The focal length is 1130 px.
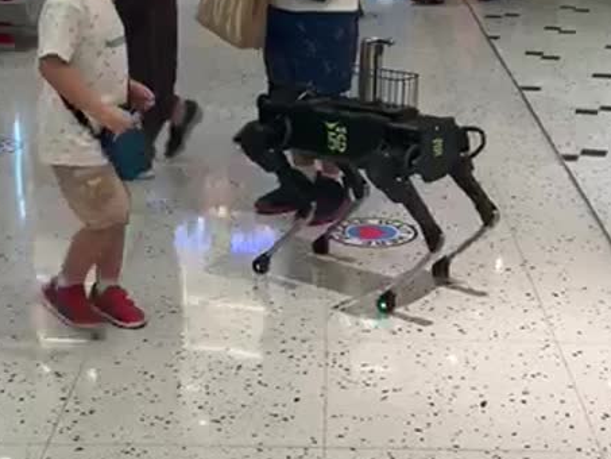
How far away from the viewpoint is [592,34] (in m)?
7.20

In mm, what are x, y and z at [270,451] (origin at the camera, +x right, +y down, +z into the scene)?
(-75, 476, 2424)

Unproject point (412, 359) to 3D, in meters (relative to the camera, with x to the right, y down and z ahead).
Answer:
(0.27, 0.33, 2.84)

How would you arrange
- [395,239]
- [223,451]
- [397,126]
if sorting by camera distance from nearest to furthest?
[223,451] → [397,126] → [395,239]

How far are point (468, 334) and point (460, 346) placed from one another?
8 cm

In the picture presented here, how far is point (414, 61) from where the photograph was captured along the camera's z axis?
620 centimetres

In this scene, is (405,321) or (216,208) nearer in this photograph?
(405,321)

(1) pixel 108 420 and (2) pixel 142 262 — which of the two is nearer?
(1) pixel 108 420

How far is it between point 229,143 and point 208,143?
0.09m

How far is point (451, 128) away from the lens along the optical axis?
3083mm

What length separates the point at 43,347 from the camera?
2.88 m

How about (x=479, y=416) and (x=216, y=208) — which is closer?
(x=479, y=416)

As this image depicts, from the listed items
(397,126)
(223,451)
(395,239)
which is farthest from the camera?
(395,239)

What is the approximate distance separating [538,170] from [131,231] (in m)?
1.64

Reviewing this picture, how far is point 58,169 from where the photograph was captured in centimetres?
279

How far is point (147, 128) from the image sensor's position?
167 inches

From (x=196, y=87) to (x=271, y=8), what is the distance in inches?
80.4

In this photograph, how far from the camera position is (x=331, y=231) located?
3.54 meters

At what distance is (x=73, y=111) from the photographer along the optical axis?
106 inches

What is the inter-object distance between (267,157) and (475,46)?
3.66m

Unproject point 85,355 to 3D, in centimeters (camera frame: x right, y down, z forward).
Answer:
(-55, 32, 284)

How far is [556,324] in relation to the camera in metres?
3.06

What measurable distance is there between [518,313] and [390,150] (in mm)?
585
